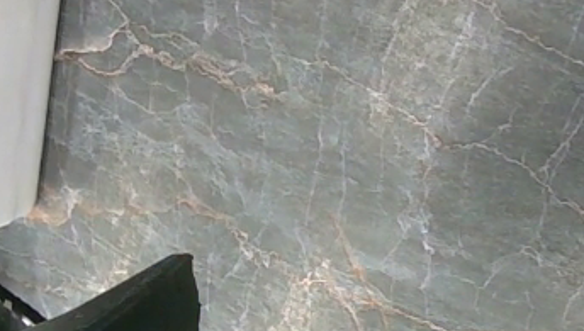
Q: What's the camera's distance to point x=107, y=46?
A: About 24 centimetres.
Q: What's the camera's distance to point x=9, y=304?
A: About 32 centimetres.
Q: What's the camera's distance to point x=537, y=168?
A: About 17 centimetres.
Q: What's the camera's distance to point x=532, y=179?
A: About 17 centimetres.
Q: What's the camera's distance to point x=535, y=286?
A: About 18 centimetres.
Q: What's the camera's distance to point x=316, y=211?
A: About 21 centimetres.
